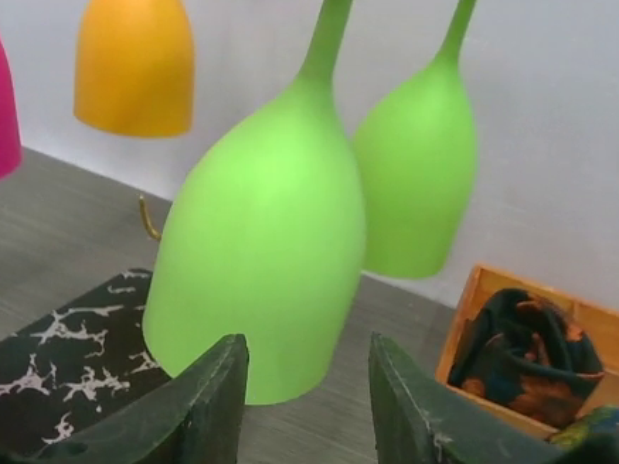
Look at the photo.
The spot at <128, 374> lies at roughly 33.5cm from the camera.
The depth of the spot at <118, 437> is 7.7cm.
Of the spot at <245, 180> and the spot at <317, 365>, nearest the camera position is the spot at <245, 180>.
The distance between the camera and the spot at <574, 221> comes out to 45.8cm.
